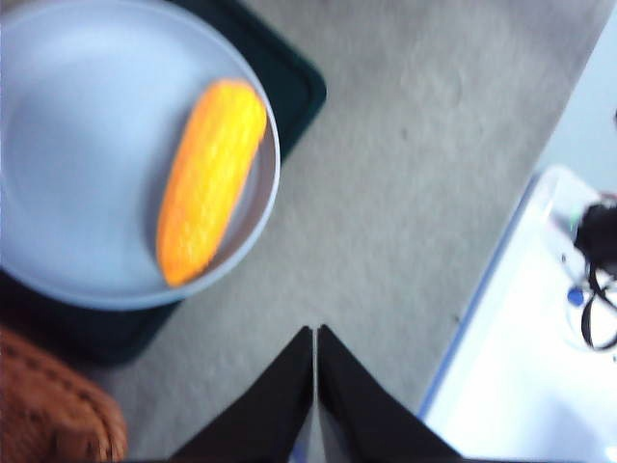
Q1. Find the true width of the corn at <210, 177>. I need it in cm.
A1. approx. 4.8 cm

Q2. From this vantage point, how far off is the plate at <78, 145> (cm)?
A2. approx. 30.4 cm

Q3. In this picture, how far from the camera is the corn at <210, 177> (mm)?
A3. approx. 275 mm

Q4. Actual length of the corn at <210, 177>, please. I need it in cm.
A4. approx. 14.5 cm

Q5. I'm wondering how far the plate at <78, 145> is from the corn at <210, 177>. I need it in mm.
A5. approx. 105 mm

